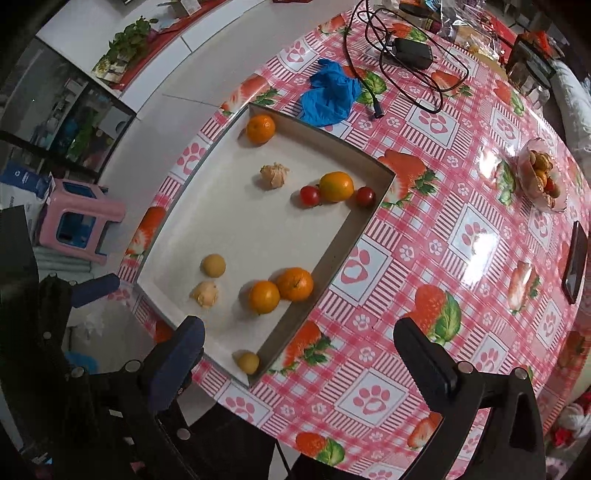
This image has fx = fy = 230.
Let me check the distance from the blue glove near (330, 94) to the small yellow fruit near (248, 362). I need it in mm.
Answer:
361
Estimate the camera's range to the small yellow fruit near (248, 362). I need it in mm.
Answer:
241
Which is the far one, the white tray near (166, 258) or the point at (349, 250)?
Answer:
white tray near (166, 258)
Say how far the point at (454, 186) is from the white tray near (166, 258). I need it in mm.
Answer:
404
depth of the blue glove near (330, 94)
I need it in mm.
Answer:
258
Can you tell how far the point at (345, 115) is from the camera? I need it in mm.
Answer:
257
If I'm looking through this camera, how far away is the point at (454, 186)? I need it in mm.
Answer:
240
